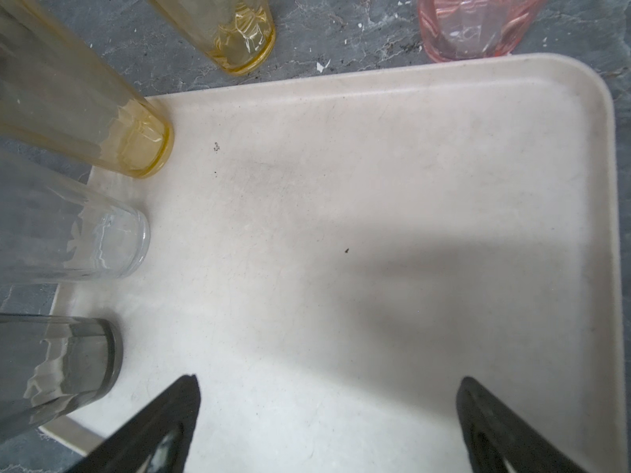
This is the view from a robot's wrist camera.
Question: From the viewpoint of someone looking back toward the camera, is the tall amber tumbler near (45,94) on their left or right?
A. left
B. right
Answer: B. right

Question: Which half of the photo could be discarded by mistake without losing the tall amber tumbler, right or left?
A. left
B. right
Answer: B. right

